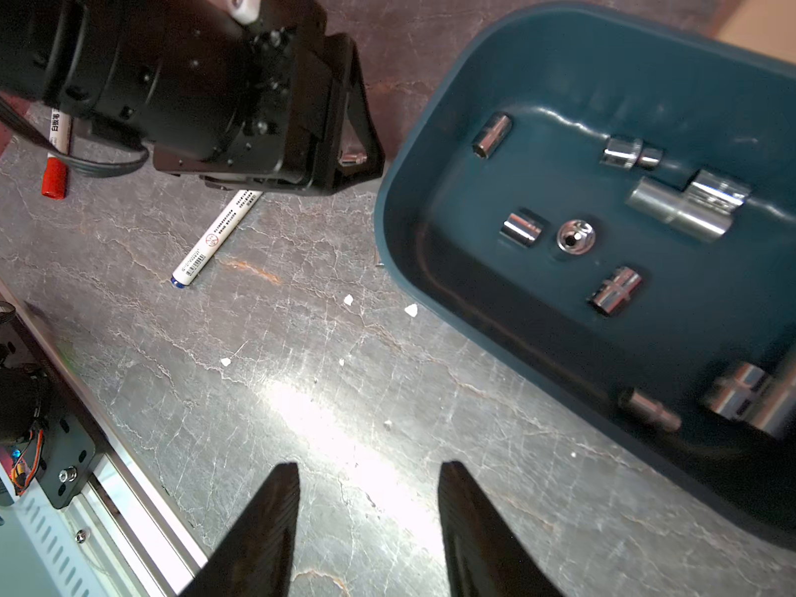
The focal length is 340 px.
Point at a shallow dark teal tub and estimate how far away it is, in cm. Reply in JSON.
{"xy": [586, 73], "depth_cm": 19.4}
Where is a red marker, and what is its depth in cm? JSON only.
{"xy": [59, 131], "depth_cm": 36.5}
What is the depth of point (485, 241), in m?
0.232
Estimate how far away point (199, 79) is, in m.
0.126
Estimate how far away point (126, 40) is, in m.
0.107
